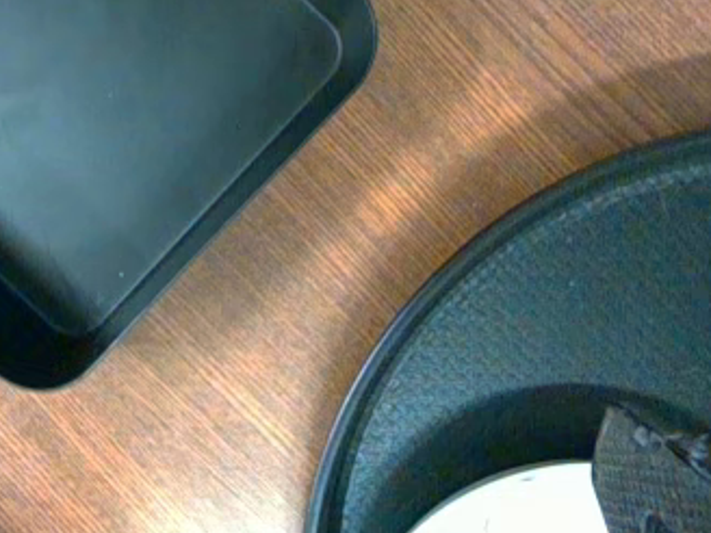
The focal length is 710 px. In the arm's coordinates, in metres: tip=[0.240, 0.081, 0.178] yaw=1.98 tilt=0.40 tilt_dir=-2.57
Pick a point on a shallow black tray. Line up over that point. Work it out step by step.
Shallow black tray: at (68, 35)
Spot straight below the gripper: (287, 249)
Offset right in the picture ≈ -0.088 m
Offset up in the picture ≈ 0.084 m
Picture right, in the arm's axes = (cos(yaw), sin(yaw)) = (cos(1.98), sin(1.98)) = (-0.398, 0.917)
Picture up, in the arm's axes = (-sin(yaw), cos(yaw)) = (-0.917, -0.398)
Move = offset right × picture right + offset up × picture up = -0.088 × (-0.398, 0.917) + 0.084 × (-0.917, -0.398) = (-0.042, -0.114) m
Target = tip + move = (0.240, 0.081) + (-0.042, -0.114) = (0.198, -0.033) m
Length of the move = √((-0.042)² + (-0.114)²) = 0.121 m
Already lined up (within 0.02 m)? 0.121 ≥ 0.02, so no
